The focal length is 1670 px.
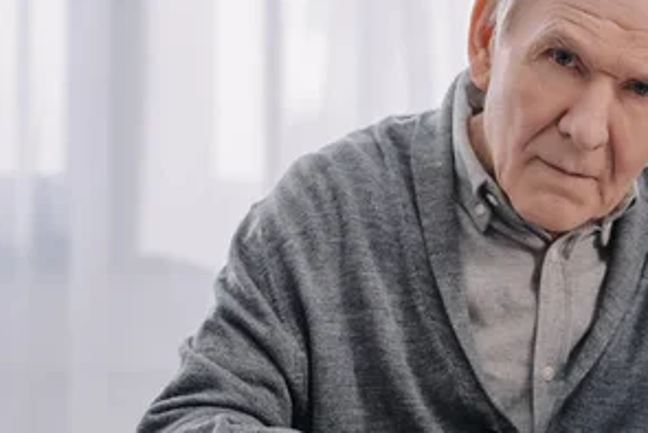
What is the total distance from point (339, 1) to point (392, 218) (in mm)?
1176

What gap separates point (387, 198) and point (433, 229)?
68 millimetres

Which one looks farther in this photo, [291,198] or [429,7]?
[429,7]

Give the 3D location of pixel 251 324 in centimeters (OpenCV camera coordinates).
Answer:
(-7, 10, 160)

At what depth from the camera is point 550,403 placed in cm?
164

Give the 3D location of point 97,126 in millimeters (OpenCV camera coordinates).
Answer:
(-373, -149, 2794)

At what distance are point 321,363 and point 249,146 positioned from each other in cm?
121

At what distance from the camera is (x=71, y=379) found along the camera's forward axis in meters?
2.79

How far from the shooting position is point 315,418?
65.2 inches

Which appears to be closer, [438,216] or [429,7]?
[438,216]

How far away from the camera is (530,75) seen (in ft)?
5.33

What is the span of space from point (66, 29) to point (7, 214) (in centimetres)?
32

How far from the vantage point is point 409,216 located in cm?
172

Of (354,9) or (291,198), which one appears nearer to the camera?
(291,198)

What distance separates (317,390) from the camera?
1.65 m

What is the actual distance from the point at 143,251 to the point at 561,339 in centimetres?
125

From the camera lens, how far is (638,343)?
170 centimetres

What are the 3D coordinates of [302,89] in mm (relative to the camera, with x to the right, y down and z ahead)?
(-37, -215, 2833)

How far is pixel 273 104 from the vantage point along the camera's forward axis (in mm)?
2818

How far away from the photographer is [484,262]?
172 centimetres

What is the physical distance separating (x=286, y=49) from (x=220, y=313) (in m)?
1.27
